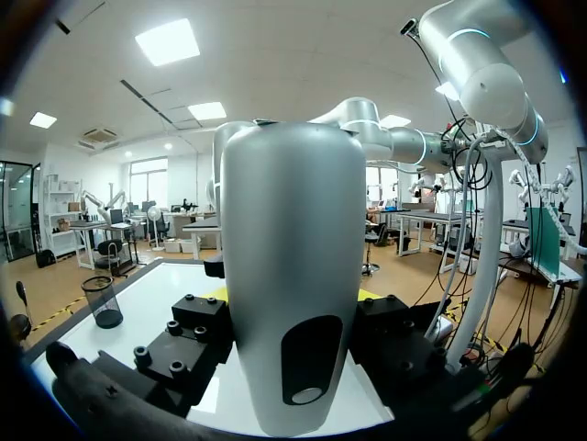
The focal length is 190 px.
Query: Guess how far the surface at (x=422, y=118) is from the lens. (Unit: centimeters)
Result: It's about 295.3 centimeters away.
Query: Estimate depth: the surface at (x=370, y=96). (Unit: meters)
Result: About 2.512 meters from the camera.
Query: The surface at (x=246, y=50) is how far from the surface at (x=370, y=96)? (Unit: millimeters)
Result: 2022 millimeters
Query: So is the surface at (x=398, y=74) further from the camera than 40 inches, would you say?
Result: yes
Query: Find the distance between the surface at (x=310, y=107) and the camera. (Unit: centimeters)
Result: I'd estimate 302.8 centimeters.
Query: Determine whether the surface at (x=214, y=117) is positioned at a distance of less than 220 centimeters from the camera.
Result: no
